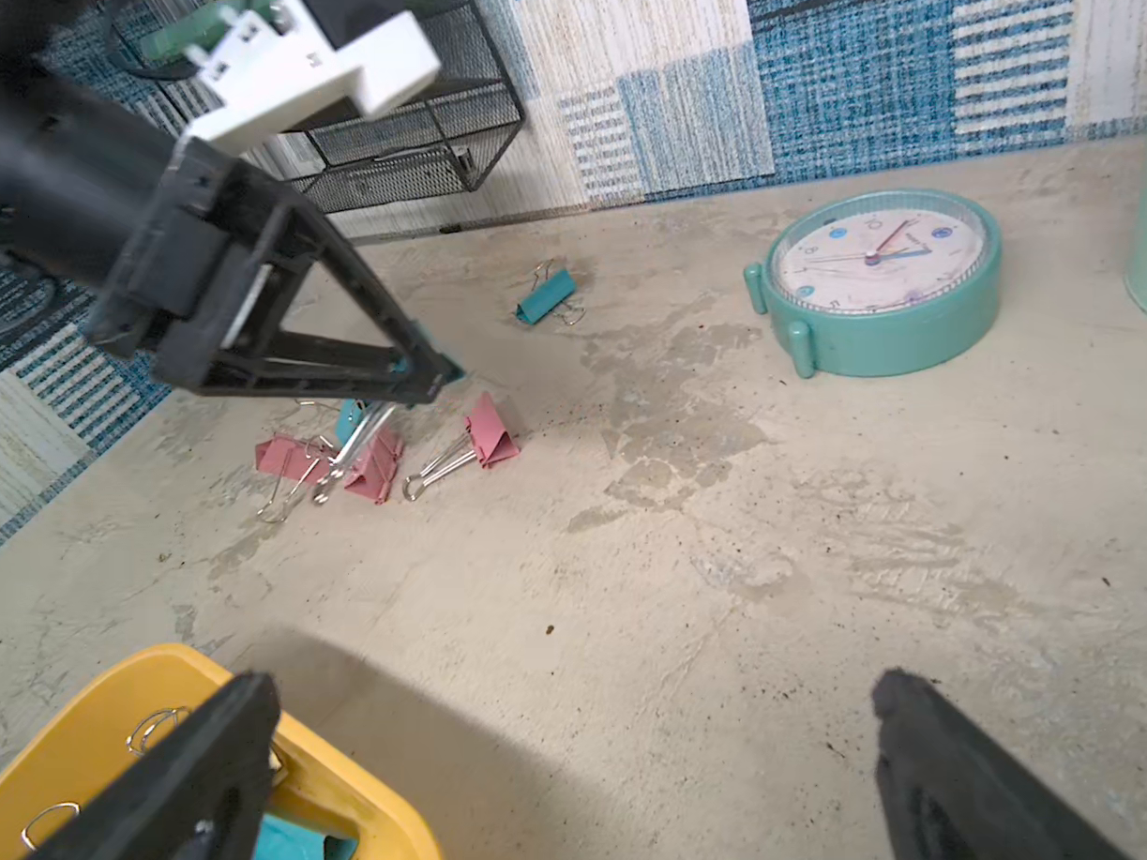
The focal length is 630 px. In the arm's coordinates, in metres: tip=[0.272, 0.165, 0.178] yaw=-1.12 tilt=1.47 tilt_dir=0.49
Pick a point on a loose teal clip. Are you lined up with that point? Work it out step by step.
Loose teal clip: pixel (547, 298)
Spot straight below the gripper: below the image
Offset right in the image ≈ -0.077 m
Offset up in the image ≈ 0.413 m
Image right, in the arm's axes = (cos(yaw), sin(yaw)) = (cos(-1.12), sin(-1.12)) = (0.436, -0.900)
Image up, in the arm's axes = (-sin(yaw), cos(yaw)) = (0.900, 0.436)
Move = offset right × image right + offset up × image up = -0.077 × (0.436, -0.900) + 0.413 × (0.900, 0.436) = (0.338, 0.249) m
Goal = tip + move = (0.272, 0.165) + (0.338, 0.249) = (0.610, 0.414) m
Distance to move = √(0.338² + 0.249²) = 0.420 m
Lined up (within 0.02 m)? 0.420 ≥ 0.02, so no
